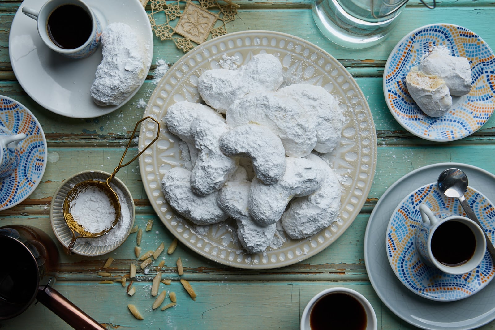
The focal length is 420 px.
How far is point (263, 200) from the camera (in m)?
0.446
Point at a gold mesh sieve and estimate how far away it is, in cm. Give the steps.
Location: (102, 188)
Opposite edges: (68, 253), (154, 118)
Size in pixels = √((154 - 68)² + (253 - 118)²) = 160 px
Physical size ≈ 18.6 cm
Depth = focal length × physical size / size in pixels = 420 × 18.6 / 160 = 48.8 cm
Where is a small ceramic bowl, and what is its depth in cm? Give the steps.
Location: (83, 242)
Opposite edges: (51, 221), (135, 210)
Size in pixels = √((135 - 51)² + (221 - 210)²) = 85 px
Physical size ≈ 10.0 cm
Depth = focal length × physical size / size in pixels = 420 × 10.0 / 85 = 49.4 cm
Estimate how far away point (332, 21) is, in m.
0.513
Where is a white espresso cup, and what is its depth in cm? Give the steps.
Location: (449, 241)
Opposite edges: (419, 211), (480, 262)
Size in pixels = √((480 - 419)² + (262 - 211)²) = 80 px
Physical size ≈ 9.1 cm
Depth = focal length × physical size / size in pixels = 420 × 9.1 / 80 = 47.8 cm
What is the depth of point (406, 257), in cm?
49.9
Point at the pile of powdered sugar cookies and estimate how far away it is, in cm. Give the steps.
Location: (259, 151)
Opposite edges: (219, 70), (295, 239)
Size in pixels = √((295 - 219)² + (239 - 70)²) = 185 px
Physical size ≈ 20.5 cm
Depth = focal length × physical size / size in pixels = 420 × 20.5 / 185 = 46.5 cm
